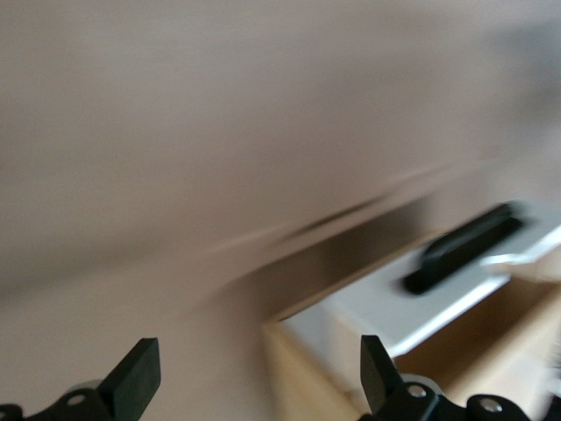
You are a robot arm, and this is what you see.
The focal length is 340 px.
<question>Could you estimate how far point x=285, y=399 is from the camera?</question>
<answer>~0.461 m</answer>
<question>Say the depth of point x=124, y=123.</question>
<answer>~0.273 m</answer>
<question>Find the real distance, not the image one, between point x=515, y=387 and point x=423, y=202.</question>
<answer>~0.266 m</answer>
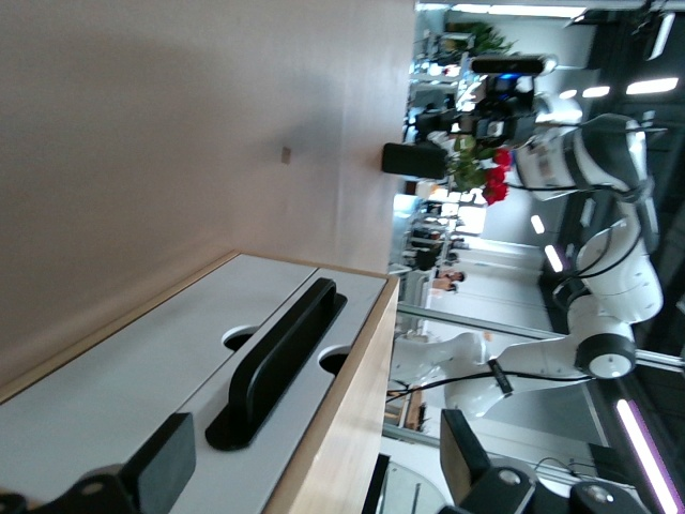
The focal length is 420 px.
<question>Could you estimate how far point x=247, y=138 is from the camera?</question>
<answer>~0.500 m</answer>
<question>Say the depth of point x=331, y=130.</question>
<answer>~0.794 m</answer>
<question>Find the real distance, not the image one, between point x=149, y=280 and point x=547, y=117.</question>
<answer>~0.607 m</answer>
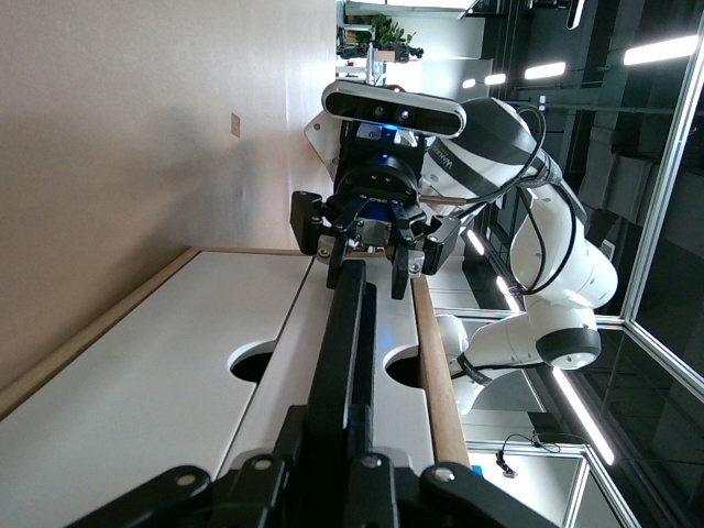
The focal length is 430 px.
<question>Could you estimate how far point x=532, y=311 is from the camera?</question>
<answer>~0.747 m</answer>
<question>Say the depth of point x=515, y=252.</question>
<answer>~0.684 m</answer>
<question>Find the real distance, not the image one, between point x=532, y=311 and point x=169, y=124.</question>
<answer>~0.643 m</answer>
